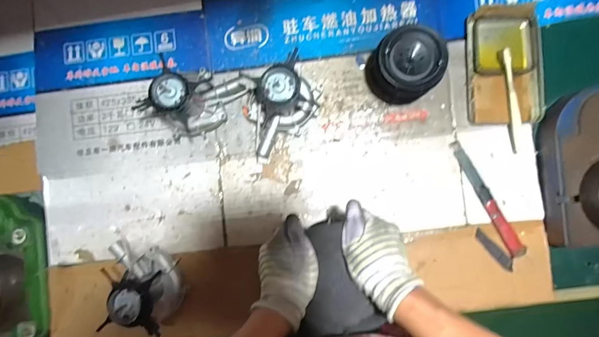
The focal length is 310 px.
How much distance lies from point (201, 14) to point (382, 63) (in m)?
0.35

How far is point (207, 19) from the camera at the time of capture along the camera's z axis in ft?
1.89

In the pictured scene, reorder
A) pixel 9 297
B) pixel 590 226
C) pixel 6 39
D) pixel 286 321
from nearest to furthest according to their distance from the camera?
pixel 286 321, pixel 590 226, pixel 9 297, pixel 6 39

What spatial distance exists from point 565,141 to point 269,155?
0.48 metres

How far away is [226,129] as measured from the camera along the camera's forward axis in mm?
562

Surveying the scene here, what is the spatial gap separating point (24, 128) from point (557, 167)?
0.94 metres

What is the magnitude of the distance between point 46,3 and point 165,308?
0.62 metres

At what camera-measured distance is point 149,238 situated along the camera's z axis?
565 mm

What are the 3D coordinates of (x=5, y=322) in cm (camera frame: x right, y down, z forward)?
(-50.1, 26.1, 52.6)

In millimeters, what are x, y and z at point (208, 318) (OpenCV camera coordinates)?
(-161, 267, 550)

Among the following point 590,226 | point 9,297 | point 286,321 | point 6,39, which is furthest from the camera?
point 6,39

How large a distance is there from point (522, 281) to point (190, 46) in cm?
70.5

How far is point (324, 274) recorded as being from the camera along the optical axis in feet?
1.32

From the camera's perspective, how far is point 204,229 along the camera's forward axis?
1.838 ft

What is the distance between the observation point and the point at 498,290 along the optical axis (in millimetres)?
516

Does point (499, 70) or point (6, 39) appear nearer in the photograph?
point (499, 70)

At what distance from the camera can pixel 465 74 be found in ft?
1.77

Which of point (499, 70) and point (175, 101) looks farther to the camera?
point (499, 70)

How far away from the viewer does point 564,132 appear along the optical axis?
489mm

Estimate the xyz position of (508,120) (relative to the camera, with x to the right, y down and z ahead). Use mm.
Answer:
(352, -80, 522)

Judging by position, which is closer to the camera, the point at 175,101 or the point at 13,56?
the point at 175,101

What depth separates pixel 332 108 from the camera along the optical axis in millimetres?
554

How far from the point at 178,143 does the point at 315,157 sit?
0.25 m
